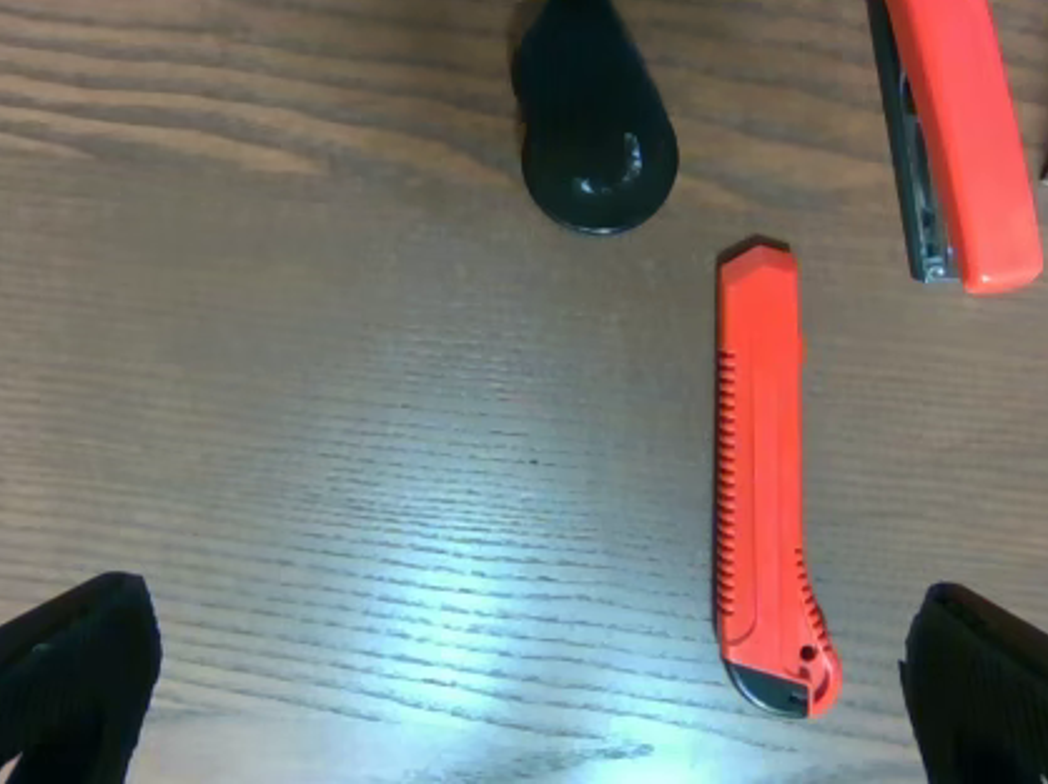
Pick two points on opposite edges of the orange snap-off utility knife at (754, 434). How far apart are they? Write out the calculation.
True size ≈ 14.5 cm
Edge pixels: (735, 257), (786, 715)
Apparent size = sqrt((786 - 735)^2 + (715 - 257)^2) = 461 px
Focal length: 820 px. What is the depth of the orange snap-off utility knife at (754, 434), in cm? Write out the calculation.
Depth = focal length * true size / apparent size = 820 * 14.5 / 461 = 25.8 cm
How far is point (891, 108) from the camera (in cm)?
25.3
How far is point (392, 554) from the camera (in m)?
0.27
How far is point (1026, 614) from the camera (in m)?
0.27
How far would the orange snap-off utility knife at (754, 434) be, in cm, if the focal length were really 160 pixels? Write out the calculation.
Depth = focal length * true size / apparent size = 160 * 14.5 / 461 = 5.0 cm
